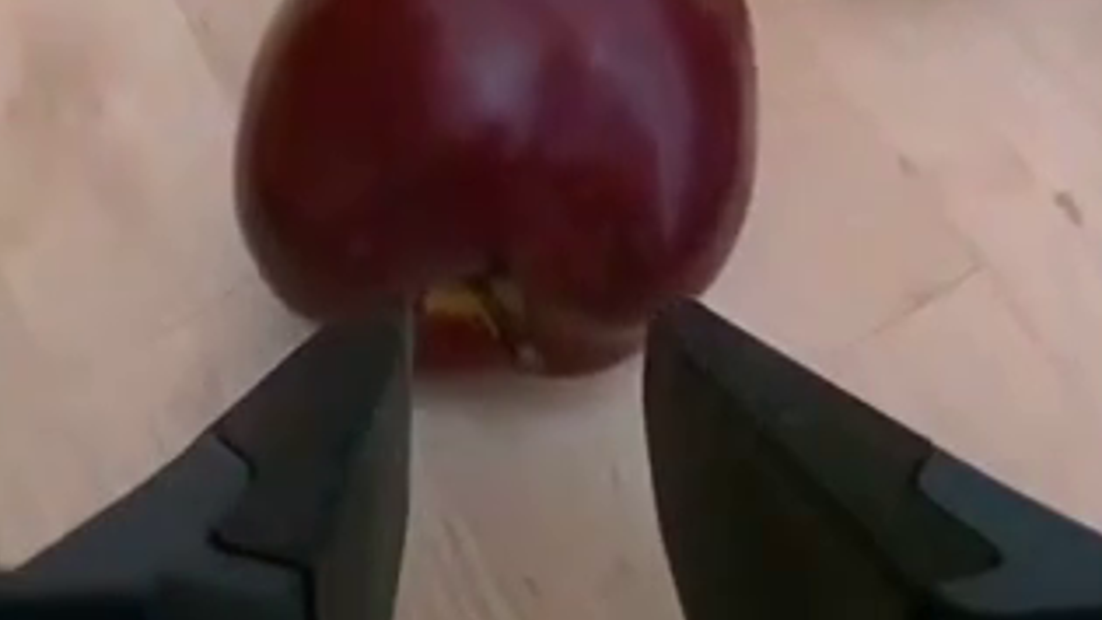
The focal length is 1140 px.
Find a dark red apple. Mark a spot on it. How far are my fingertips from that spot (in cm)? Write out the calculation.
Where the fingertips would meet: pixel (547, 335), depth ≈ 10.9 cm
Dark red apple: pixel (498, 75), depth ≈ 13.4 cm
Forward = object depth - fingertip depth = 13.4 - 10.9 = 2.5 cm
Right of the fingertips ≈ -0.3 cm
Down from the fingertips ≈ -2.6 cm
Total distance = sqrt(forward^2 + right^2 + down^2) = sqrt(2.5^2 + (-0.3)^2 + (-2.6)^2) = 3.6 cm
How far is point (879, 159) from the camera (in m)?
0.194
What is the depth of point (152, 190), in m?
0.195
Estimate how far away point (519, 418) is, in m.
0.181
